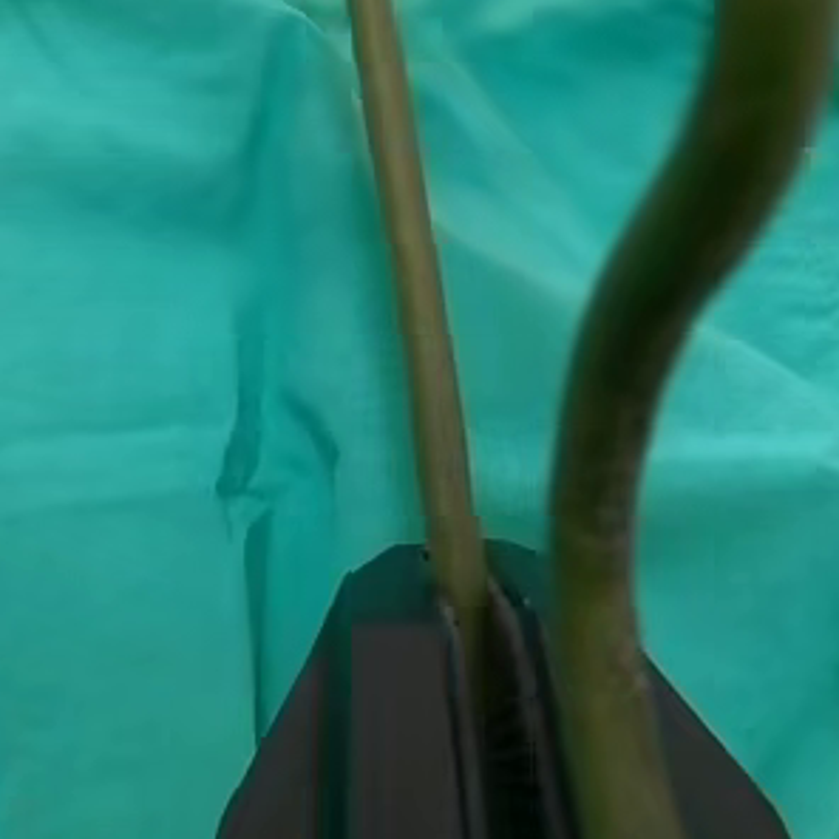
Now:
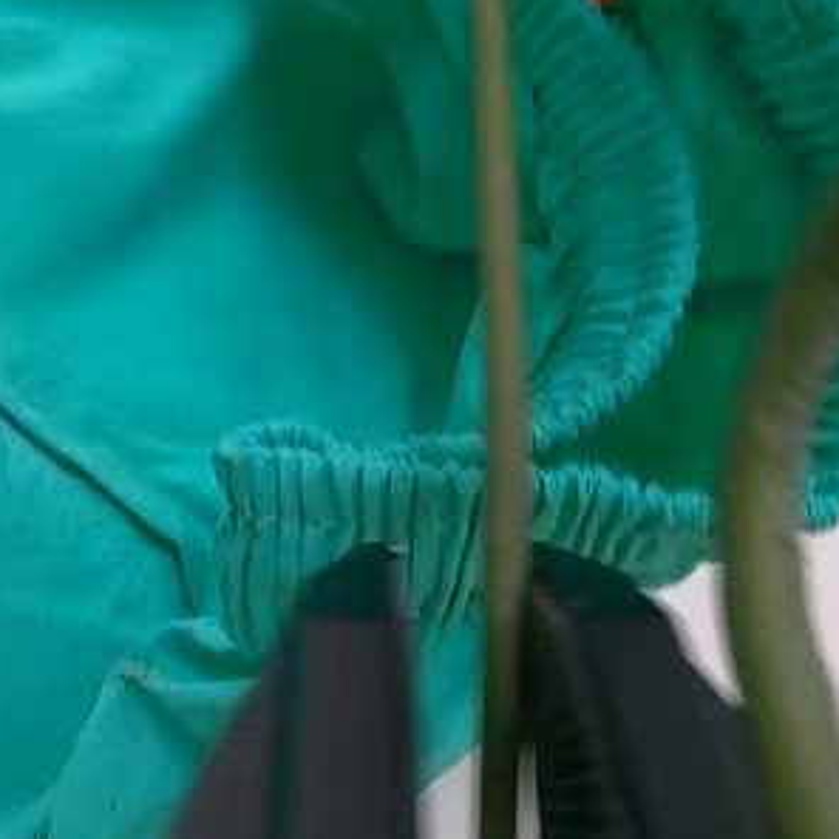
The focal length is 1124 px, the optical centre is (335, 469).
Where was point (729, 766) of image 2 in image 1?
on the gripper
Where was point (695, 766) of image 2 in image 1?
on the gripper
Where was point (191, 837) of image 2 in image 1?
on the gripper
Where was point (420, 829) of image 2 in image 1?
on the gripper
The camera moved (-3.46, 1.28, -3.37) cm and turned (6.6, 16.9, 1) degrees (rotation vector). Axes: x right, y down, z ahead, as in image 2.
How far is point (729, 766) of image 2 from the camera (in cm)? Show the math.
Match in image 1: it moves with the camera, so can't triangulate
Estimated depth ≈ 6.6 cm
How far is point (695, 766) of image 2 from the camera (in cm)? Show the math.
Match in image 1: it moves with the camera, so can't triangulate
Estimated depth ≈ 6.5 cm
